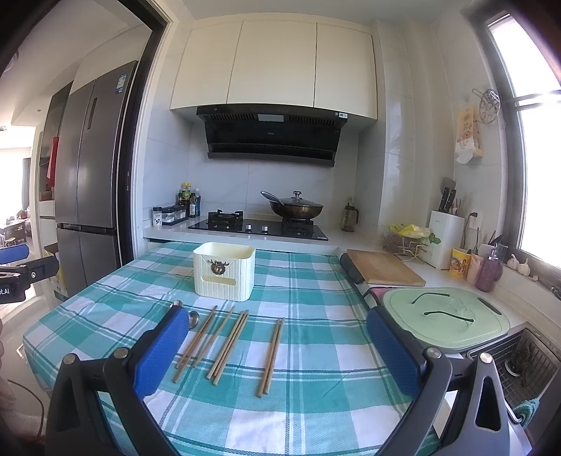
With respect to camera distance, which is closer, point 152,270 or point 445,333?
point 445,333

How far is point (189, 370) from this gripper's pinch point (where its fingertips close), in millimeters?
297

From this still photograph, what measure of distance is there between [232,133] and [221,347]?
128.1 cm

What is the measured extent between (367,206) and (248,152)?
845 mm

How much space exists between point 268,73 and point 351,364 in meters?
1.382

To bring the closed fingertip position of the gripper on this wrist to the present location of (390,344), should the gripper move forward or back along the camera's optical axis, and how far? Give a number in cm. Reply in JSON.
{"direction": "back", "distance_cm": 4.8}

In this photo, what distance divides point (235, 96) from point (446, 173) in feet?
3.979

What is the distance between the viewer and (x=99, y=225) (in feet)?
3.163

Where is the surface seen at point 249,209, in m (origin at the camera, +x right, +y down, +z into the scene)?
(-0.200, -0.243, 1.557)

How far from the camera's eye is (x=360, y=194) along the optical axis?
1.347 meters

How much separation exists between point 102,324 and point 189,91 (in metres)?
1.298

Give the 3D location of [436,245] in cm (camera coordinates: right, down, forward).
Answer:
(70.3, 1.3, 76.3)

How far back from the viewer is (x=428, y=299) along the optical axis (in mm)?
448

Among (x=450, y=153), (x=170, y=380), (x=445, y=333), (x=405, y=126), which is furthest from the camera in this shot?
(x=405, y=126)

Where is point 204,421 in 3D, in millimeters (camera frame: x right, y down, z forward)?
(-101, 250, 211)

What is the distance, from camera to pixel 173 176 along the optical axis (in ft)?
4.222

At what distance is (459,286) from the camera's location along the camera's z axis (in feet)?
1.898

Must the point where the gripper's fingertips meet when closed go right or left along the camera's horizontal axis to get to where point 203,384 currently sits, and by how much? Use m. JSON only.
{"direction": "left", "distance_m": 0.120}

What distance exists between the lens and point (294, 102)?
3.322ft

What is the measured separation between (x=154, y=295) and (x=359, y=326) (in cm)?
55.5

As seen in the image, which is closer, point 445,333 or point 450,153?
point 445,333

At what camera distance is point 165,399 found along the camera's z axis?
0.753 feet

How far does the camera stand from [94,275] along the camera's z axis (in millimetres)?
1051

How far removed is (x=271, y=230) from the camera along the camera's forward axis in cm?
121.0

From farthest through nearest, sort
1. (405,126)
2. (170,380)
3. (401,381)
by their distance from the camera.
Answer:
(405,126)
(170,380)
(401,381)

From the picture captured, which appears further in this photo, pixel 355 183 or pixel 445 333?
pixel 355 183

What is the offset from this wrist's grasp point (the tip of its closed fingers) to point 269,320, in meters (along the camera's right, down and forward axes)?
(-0.020, 0.150, 0.366)
